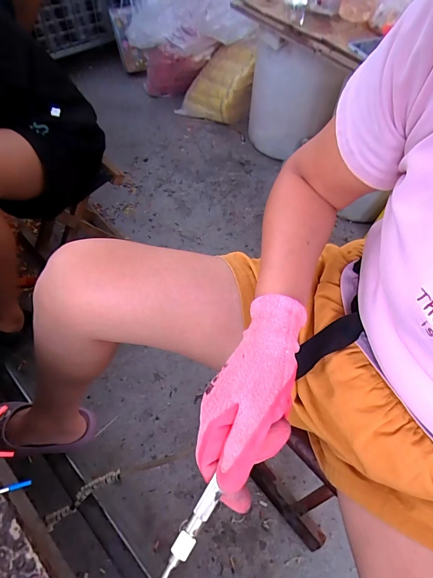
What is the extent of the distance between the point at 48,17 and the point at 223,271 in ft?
5.140

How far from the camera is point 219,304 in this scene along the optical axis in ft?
1.294

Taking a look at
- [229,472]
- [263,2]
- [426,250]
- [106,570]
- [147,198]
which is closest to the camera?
[426,250]

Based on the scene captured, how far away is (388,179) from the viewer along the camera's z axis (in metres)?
0.267

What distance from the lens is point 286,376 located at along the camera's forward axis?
244mm

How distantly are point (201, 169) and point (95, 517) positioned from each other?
43.22 inches

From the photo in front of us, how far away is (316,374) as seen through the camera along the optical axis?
1.208ft

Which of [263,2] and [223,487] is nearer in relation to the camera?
[223,487]

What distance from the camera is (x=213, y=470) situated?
0.815 ft

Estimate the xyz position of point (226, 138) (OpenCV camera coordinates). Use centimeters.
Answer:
(4.2, -60.6, 137.1)

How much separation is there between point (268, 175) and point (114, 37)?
2.893 feet

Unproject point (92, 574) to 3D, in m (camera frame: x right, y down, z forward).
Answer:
(-0.243, 0.559, 0.671)

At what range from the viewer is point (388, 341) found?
28.6 cm

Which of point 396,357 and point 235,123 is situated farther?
point 235,123

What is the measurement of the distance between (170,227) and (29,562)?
988 millimetres

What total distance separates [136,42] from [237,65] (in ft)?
1.405

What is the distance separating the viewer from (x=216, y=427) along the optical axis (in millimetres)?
245

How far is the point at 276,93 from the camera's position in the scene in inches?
44.35

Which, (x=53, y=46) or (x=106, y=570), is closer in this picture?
(x=106, y=570)

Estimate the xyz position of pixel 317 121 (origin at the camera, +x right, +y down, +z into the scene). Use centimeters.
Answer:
(36.8, -61.3, 124.0)

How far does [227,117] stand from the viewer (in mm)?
1384

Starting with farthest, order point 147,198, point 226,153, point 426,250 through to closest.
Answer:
point 226,153
point 147,198
point 426,250

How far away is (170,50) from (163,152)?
33.9 centimetres
